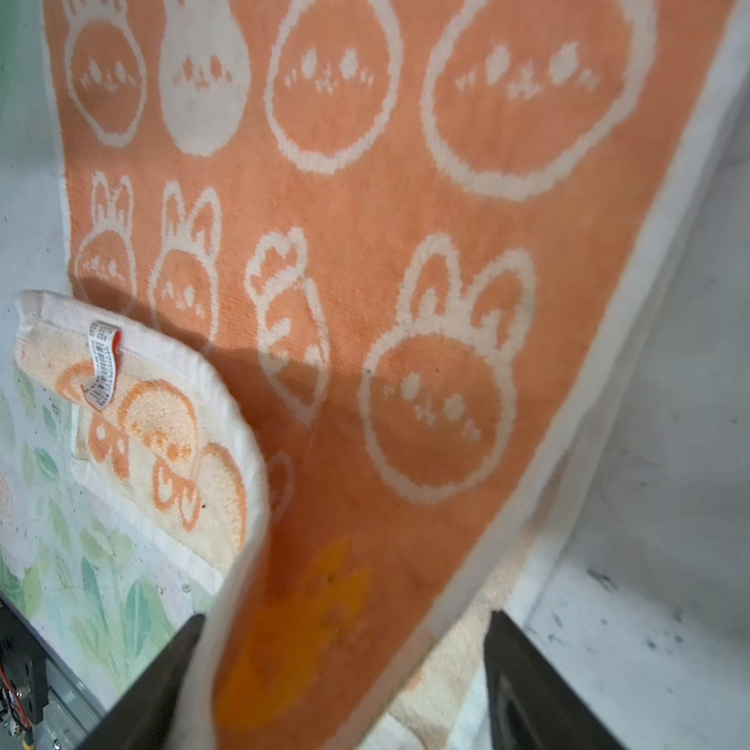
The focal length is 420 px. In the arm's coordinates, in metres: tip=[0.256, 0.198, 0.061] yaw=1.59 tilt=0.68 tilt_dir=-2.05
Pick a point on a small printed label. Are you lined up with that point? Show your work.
Small printed label: at (103, 334)
Going straight down, the gripper lands at: (420, 557)
Offset right in the image ≈ -0.150 m
Offset up in the image ≈ 0.062 m
Image right, in the arm's axes = (cos(yaw), sin(yaw)) = (cos(1.59), sin(1.59)) = (-0.019, 1.000)
Image up, in the arm's axes = (-sin(yaw), cos(yaw)) = (-1.000, -0.019)
Move = offset right · image right + offset up · image up = -0.150 · (-0.019, 1.000) + 0.062 · (-1.000, -0.019) = (-0.059, -0.151) m
Target = tip + move = (0.256, 0.198) + (-0.059, -0.151) = (0.197, 0.047) m
Distance to move = √((-0.059)² + (-0.151)²) = 0.162 m
Lined up (within 0.02 m)? 0.162 ≥ 0.02, so no
